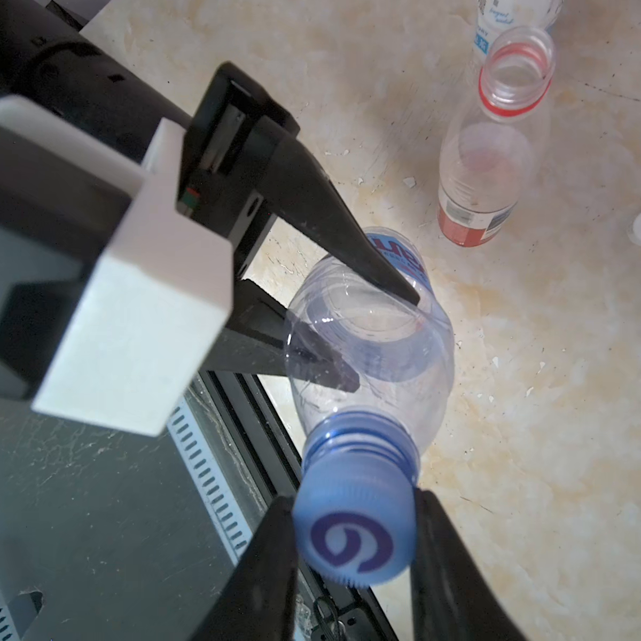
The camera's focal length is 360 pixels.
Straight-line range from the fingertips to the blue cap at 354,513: 1.8 centimeters.
